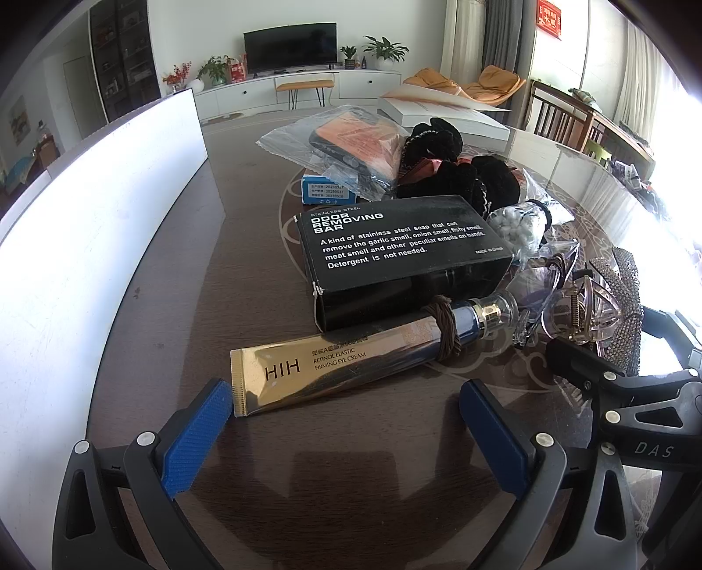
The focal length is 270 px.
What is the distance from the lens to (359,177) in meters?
0.174

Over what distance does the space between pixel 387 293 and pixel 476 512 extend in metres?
0.108

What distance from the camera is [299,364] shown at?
113 mm

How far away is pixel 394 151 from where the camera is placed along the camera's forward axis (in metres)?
0.213

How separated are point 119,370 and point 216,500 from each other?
97mm

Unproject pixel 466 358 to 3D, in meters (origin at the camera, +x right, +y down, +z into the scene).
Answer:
(0.061, 0.027, 0.125)

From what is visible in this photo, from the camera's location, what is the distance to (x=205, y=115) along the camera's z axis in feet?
6.577

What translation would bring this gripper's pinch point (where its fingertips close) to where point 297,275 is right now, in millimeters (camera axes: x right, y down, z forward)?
(-27, -52, 26)

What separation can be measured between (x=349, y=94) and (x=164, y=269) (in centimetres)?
277.6

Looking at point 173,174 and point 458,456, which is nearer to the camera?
point 458,456

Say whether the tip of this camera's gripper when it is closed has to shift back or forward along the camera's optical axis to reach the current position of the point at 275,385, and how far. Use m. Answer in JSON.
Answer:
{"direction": "back", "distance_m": 0.020}

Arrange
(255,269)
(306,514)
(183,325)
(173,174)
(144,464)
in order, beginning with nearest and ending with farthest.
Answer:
(144,464) → (306,514) → (183,325) → (255,269) → (173,174)

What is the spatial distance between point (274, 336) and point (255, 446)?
56 mm

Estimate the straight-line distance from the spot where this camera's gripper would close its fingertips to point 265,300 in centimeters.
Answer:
6.0

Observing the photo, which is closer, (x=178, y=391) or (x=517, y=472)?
(x=517, y=472)

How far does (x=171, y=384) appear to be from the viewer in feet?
0.379

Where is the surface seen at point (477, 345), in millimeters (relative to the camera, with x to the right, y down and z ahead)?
(70, 22, 129)

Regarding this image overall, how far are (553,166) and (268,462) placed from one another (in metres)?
0.528

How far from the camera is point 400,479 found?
93mm

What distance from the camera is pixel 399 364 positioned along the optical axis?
0.364ft

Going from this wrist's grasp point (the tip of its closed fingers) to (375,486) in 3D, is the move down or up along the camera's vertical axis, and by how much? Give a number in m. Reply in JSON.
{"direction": "down", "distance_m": 0.039}

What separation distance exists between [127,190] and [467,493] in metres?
0.273

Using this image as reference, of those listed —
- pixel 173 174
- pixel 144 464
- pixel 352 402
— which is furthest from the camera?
pixel 173 174

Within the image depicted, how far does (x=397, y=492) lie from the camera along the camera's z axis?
90 mm

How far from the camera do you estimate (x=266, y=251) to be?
0.169 m

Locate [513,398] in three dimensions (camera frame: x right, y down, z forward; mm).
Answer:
(84, 47, 111)

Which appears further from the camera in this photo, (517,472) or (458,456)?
(458,456)
